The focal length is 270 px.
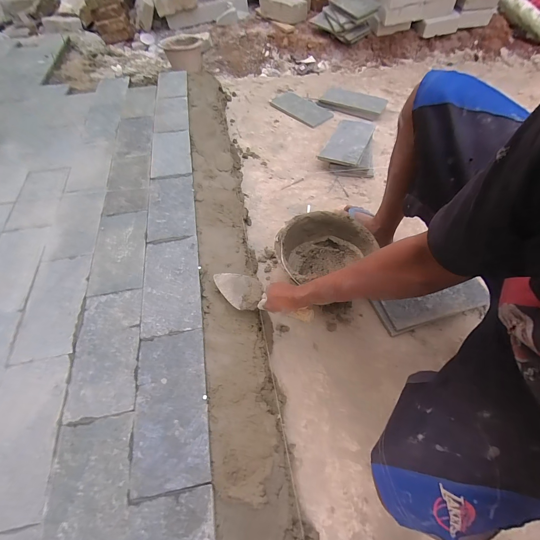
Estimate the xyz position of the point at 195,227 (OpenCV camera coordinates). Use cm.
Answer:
(-23.5, -13.5, 86.7)

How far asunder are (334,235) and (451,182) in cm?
35.0

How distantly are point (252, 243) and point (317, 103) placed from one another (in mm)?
982

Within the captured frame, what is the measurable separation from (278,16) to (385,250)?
2.29m

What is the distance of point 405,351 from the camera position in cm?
70.3

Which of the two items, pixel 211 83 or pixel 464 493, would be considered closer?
pixel 464 493

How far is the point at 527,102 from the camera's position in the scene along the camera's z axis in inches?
61.47

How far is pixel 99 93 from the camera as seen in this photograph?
1362 mm

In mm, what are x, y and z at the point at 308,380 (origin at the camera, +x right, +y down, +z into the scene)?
(94, 270, 669)

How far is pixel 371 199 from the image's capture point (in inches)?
40.11

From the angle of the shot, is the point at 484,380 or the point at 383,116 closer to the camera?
the point at 484,380

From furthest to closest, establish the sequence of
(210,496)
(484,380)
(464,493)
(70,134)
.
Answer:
(70,134), (210,496), (484,380), (464,493)

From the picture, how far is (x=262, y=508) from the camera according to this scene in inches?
19.54

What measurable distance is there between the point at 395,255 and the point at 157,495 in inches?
23.26

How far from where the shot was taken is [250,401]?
589mm

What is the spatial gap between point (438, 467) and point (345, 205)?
833mm

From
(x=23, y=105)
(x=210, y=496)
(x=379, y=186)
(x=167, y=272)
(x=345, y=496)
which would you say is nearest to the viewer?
(x=210, y=496)

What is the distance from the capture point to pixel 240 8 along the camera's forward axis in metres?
2.04

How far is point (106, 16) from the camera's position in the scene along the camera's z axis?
187.0cm

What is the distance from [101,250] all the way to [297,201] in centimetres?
66.8

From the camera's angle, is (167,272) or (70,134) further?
(70,134)

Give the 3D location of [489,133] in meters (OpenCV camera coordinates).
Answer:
(0.340, -0.211, 0.422)

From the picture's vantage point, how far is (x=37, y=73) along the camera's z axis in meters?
1.49
